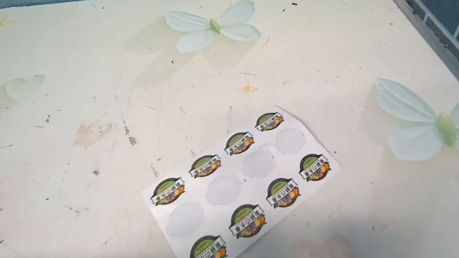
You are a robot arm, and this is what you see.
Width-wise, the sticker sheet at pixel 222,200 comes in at 7.1 centimeters.
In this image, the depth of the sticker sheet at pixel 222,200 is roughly 19.0 centimeters.
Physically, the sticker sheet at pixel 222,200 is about 12.3 centimeters in length.
